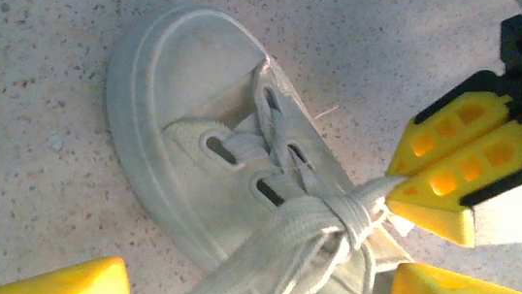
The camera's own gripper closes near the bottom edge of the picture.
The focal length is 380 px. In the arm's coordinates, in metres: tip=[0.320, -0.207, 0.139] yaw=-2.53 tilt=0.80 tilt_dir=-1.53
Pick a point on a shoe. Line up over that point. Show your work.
Shoe: pixel (186, 95)
Where the gripper would land: (144, 241)
Error right in the image: about 0.004 m
Error up in the image: about 0.068 m
Image right, in the arm's axes = (cos(yaw), sin(yaw)) = (cos(-2.53), sin(-2.53)) = (-0.819, -0.574)
Image up, in the arm's axes = (-sin(yaw), cos(yaw)) = (0.574, -0.819)
Move = error right * image right + error up * image up = 0.004 * (-0.819, -0.574) + 0.068 * (0.574, -0.819) = (0.036, -0.058) m
New position = tip + move = (0.320, -0.207) + (0.036, -0.058) = (0.356, -0.265) m
Length of the move = sqrt(0.036^2 + (-0.058)^2) = 0.068 m
Already lined up (within 0.02 m)? 0.068 >= 0.02, so no
